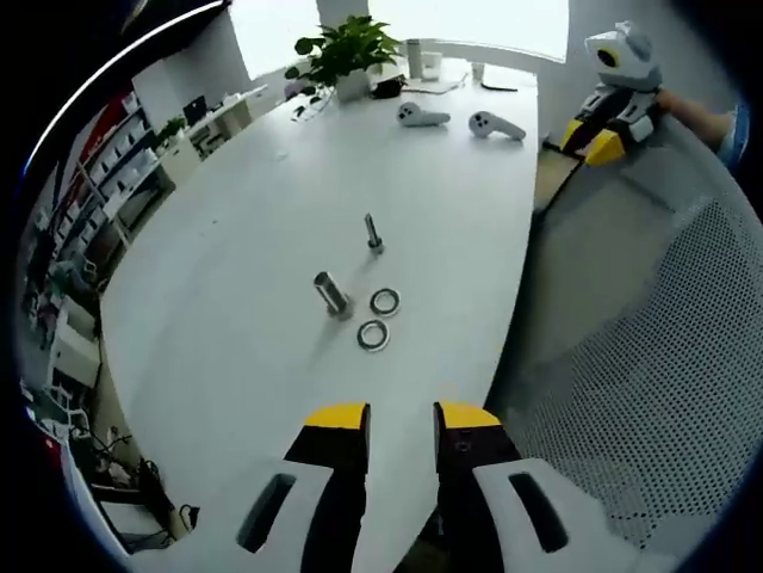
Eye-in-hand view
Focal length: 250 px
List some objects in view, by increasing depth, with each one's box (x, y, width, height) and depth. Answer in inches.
- small metal screw: [365, 214, 19, 40], 12.2 in
- white vr controller: [469, 111, 57, 30], 18.0 in
- white vr controller: [397, 103, 54, 24], 19.6 in

